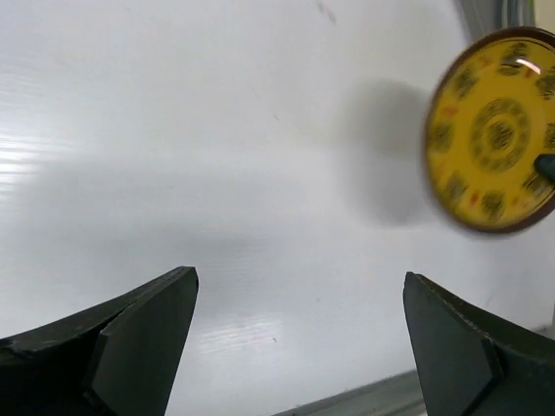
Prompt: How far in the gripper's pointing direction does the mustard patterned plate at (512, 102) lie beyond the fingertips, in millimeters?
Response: That'd be 174 millimeters.

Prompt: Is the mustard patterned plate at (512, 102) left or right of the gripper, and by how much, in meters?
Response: Roughly 0.151 meters to the right.

